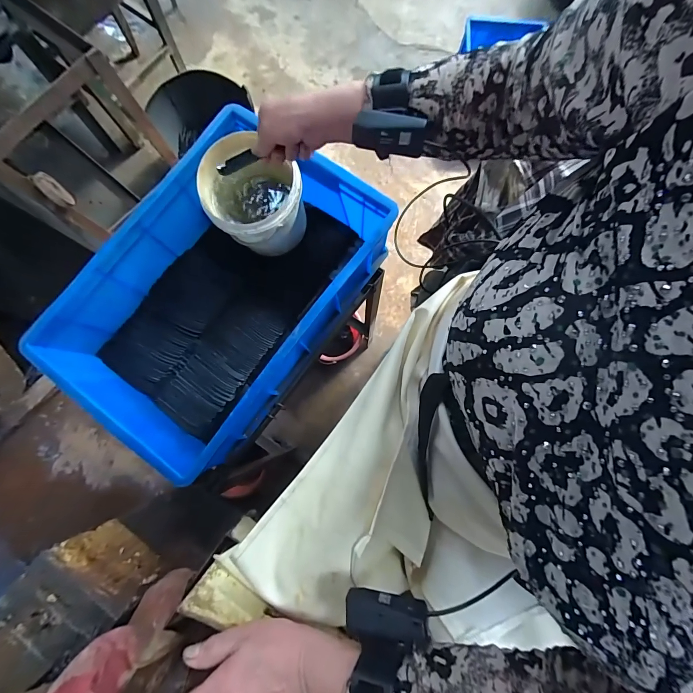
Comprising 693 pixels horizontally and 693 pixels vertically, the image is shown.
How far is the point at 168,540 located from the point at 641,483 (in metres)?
0.927

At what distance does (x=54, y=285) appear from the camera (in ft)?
3.569

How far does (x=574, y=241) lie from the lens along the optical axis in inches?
6.44

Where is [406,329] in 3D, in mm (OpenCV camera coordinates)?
(72, -20, 387)

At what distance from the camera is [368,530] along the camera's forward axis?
1.142ft

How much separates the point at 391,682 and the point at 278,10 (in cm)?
238.3

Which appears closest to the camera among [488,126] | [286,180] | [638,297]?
[638,297]

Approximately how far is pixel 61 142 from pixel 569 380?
1703mm

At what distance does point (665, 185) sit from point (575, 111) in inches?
3.02

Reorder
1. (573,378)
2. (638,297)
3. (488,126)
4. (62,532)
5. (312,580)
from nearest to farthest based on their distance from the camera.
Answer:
(638,297) < (573,378) < (488,126) < (312,580) < (62,532)

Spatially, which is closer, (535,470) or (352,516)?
(535,470)

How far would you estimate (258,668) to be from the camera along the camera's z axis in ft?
0.970

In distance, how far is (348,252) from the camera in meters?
0.646

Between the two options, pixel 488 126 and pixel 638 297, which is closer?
pixel 638 297

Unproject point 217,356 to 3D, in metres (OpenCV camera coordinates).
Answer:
(-0.243, 0.019, 0.611)

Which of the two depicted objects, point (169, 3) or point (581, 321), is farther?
point (169, 3)

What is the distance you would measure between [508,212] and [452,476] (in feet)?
1.122

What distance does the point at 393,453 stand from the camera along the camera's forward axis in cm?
36.3

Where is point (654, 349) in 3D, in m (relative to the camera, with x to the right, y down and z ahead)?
(0.127, 0.001, 0.134)

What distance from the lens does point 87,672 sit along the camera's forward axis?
13.24 inches

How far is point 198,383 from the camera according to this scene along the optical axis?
0.597 m

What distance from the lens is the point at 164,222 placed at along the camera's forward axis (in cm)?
55.5

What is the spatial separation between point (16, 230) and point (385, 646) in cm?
130.2
